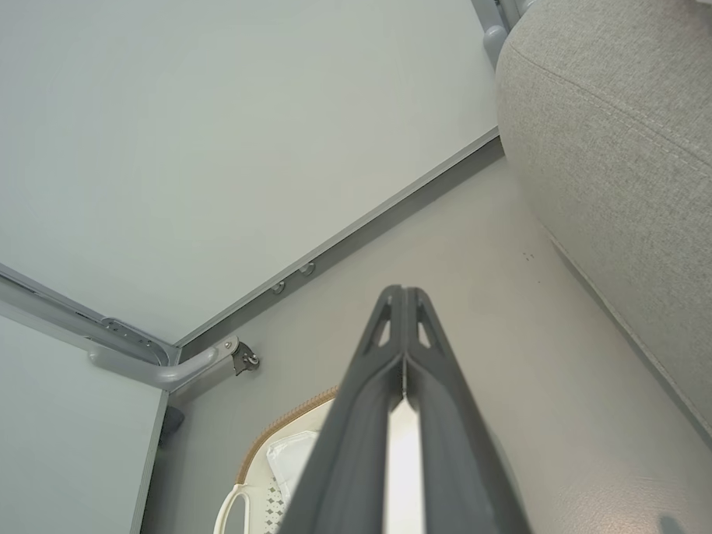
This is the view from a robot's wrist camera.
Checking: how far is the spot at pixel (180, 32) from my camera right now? 0.555 metres
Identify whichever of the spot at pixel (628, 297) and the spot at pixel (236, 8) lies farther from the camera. the spot at pixel (236, 8)
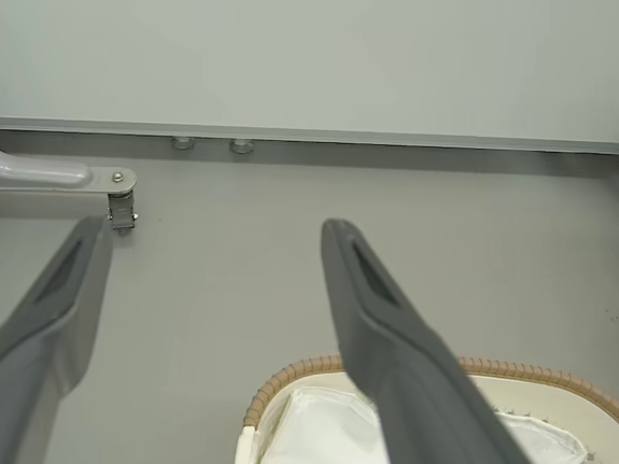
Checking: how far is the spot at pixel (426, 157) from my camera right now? 0.881 metres
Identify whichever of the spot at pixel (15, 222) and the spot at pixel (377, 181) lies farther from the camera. the spot at pixel (377, 181)
